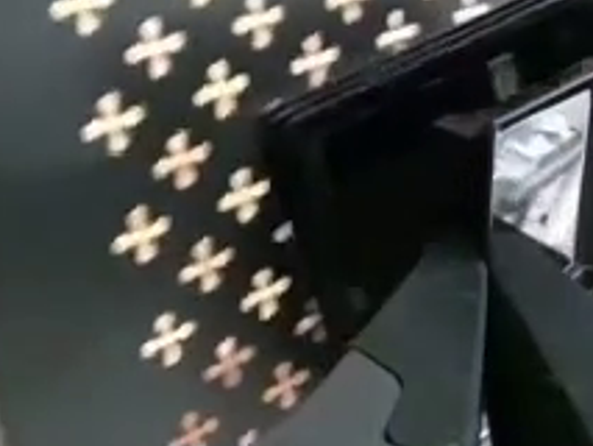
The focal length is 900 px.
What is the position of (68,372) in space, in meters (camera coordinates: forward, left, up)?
(0.126, 0.030, -0.019)

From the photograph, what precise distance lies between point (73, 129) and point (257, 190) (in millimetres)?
29

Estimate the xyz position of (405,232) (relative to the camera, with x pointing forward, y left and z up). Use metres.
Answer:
(0.128, -0.016, -0.001)

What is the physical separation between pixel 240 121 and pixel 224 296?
0.026 meters

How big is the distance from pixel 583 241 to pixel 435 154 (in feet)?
0.087

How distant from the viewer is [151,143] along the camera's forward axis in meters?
0.125

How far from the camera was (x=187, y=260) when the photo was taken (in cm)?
13.2

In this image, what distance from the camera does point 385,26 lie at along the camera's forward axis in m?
0.140

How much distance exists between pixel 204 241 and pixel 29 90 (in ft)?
0.107

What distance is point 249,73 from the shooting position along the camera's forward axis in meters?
0.130

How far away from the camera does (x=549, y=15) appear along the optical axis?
130mm

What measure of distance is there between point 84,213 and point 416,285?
2.01 inches

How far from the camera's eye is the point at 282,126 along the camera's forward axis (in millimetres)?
124

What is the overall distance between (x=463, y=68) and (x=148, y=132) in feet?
0.146

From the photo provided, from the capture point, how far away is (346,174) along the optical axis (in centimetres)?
12.4

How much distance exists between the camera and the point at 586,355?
0.242ft

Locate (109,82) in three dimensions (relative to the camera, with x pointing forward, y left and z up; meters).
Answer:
(0.120, 0.024, 0.018)

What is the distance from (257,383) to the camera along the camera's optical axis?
0.143 meters
